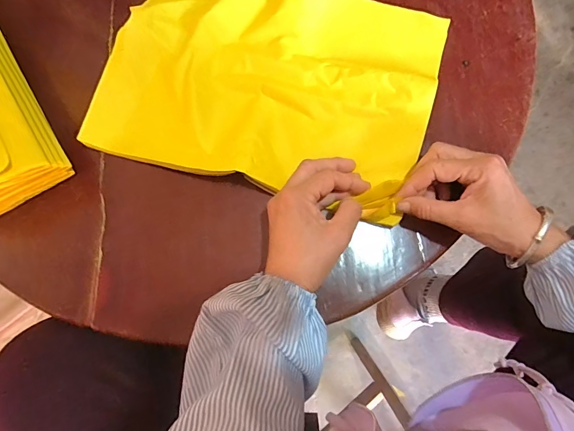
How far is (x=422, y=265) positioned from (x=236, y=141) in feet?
0.763

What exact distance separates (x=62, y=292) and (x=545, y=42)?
1245mm

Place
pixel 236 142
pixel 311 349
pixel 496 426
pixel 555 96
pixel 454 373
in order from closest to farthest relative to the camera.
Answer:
pixel 496 426
pixel 311 349
pixel 236 142
pixel 454 373
pixel 555 96

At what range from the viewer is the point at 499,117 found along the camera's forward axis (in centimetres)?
38.9

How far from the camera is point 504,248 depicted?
31.0 cm

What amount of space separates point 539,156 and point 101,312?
0.990 m

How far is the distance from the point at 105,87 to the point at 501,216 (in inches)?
16.02

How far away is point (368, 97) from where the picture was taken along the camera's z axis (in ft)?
1.234

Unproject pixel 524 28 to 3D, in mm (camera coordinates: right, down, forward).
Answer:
(283, -223, 404)

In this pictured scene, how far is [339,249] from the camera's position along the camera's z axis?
1.006 feet

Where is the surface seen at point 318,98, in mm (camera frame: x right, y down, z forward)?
(35, -128, 384)

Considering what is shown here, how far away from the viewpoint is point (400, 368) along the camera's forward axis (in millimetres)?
823

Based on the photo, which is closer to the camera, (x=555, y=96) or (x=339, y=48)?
(x=339, y=48)

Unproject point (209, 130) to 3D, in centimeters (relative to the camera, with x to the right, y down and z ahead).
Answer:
(-8.1, -9.0, 37.9)

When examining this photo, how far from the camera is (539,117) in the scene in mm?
910

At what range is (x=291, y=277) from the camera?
29.6 cm

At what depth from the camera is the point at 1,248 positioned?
0.391 metres

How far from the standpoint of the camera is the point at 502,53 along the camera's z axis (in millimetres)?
401

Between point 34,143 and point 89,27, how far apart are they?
0.172 meters

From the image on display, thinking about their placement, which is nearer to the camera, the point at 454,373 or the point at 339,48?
the point at 339,48

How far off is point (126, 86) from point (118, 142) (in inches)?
2.34

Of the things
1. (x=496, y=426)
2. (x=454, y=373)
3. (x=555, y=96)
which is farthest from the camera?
(x=555, y=96)

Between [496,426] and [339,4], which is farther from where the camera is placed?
[339,4]
